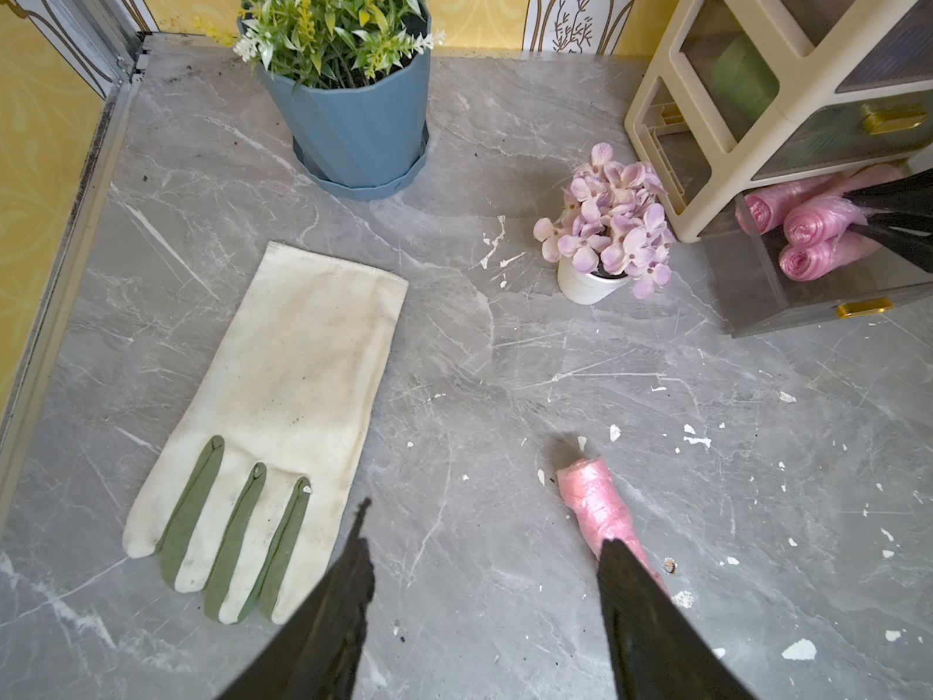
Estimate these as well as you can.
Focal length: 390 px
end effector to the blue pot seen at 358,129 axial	26.8 cm
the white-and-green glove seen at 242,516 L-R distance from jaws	16.6 cm to the left
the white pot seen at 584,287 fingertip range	27.1 cm
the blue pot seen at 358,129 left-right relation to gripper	Left
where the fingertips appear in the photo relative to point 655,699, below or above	Above
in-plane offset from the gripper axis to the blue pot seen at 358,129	9.2 cm to the left, then 8.7 cm up
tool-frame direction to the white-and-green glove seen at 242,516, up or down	Down
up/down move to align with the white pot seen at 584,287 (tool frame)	2.6 cm down
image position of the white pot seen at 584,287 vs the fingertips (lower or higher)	Higher
